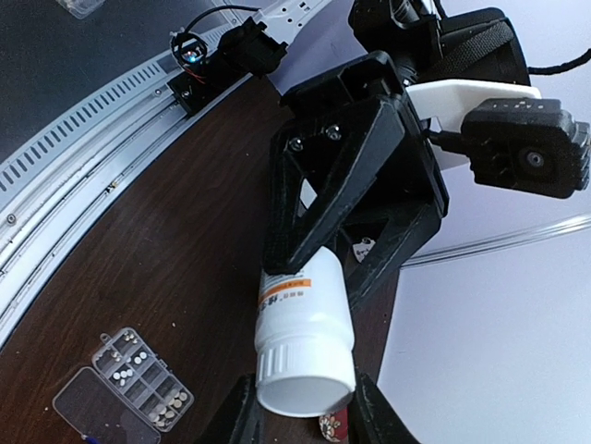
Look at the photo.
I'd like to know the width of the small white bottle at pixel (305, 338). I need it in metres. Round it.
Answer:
0.03 metres
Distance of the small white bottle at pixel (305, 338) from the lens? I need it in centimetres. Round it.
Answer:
8 centimetres
